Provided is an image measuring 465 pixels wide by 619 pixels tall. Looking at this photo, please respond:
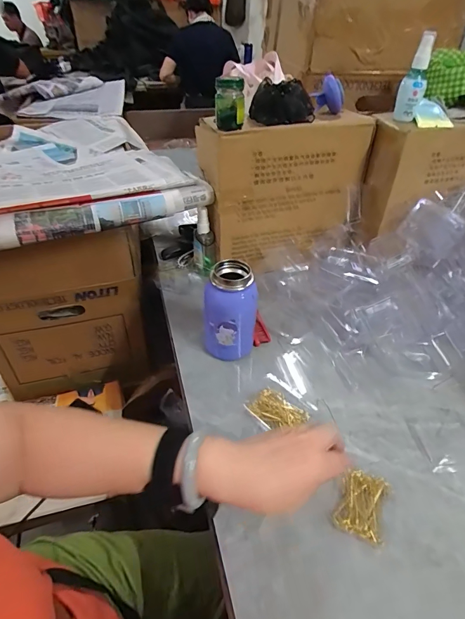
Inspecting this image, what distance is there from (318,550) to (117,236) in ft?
1.943

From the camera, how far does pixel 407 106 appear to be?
610mm

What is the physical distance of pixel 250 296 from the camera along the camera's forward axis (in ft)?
1.612

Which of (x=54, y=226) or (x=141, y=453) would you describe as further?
(x=54, y=226)

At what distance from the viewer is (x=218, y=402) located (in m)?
0.501

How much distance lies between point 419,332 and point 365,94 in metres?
0.555

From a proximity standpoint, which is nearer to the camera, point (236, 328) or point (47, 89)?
point (236, 328)

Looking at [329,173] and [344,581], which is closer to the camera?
[344,581]

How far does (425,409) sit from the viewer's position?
497 mm

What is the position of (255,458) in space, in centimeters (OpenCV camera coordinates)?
(2.1, 13.3, 32.7)

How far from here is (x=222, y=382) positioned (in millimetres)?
520

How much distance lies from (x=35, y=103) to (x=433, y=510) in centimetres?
164.7

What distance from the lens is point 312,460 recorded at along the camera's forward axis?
0.329 meters

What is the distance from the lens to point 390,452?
17.64 inches

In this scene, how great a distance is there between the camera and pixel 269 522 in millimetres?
383

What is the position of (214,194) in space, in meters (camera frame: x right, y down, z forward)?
(-0.033, -0.205, 0.651)

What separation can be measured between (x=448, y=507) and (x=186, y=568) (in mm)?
348

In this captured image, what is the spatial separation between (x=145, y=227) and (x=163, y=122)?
0.977m

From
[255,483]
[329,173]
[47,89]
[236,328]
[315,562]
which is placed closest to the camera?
[255,483]

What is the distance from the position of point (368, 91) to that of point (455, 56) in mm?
173

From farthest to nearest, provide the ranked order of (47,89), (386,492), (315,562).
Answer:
(47,89)
(386,492)
(315,562)

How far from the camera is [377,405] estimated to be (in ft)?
1.647

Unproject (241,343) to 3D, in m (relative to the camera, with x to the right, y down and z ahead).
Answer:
(0.013, 0.050, 0.536)
